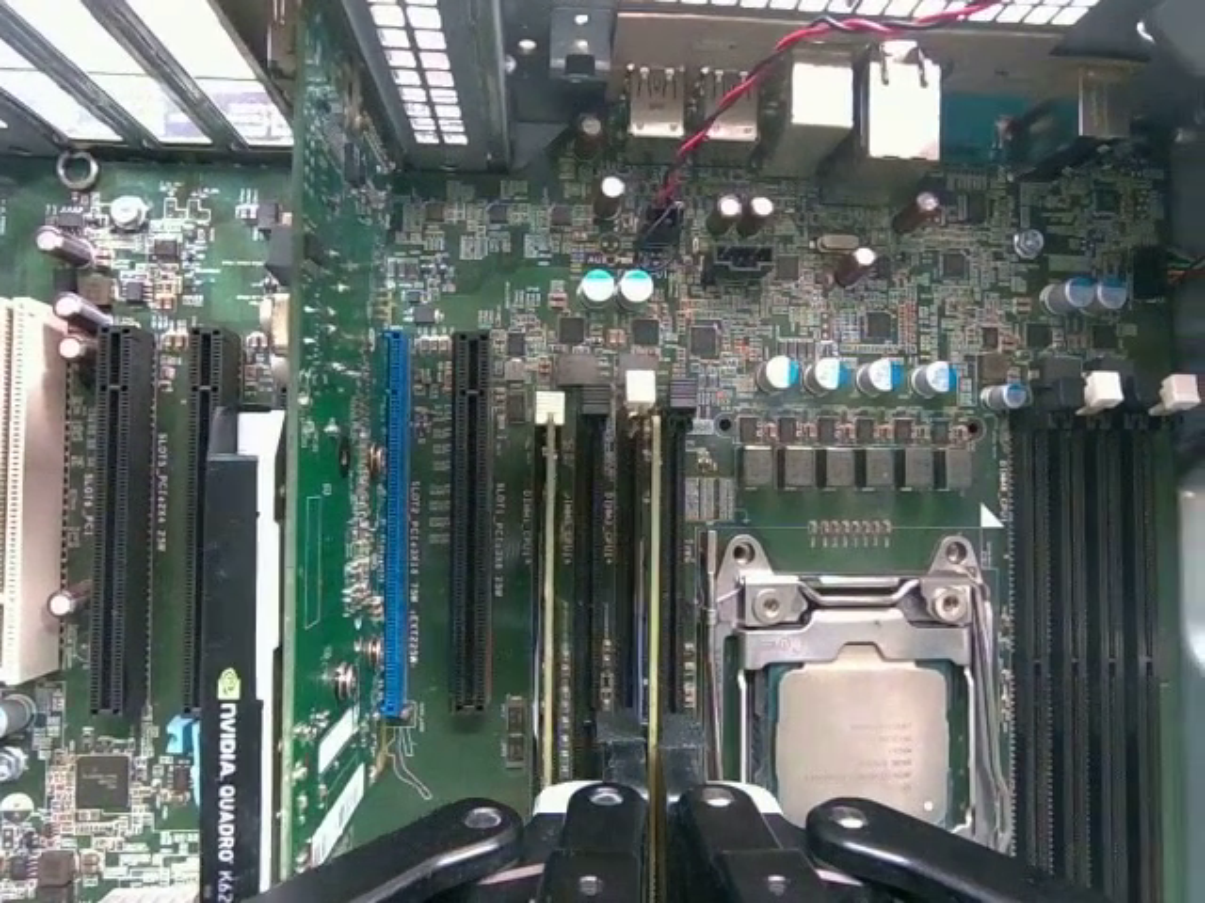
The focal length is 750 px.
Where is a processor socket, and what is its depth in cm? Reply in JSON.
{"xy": [863, 697], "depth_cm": 18.2}
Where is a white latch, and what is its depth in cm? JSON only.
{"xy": [641, 390], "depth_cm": 16.8}
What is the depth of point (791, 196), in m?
0.192
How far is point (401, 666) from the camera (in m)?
0.177
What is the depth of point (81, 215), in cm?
17.8
